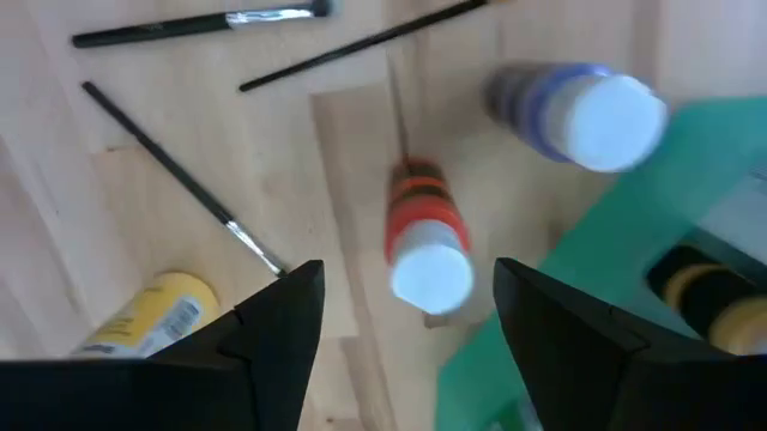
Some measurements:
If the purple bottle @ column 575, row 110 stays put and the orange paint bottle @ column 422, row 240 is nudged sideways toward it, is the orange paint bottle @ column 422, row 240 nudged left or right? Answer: right
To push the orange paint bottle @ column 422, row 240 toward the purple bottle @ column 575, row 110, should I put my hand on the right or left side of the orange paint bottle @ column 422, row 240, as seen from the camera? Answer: left
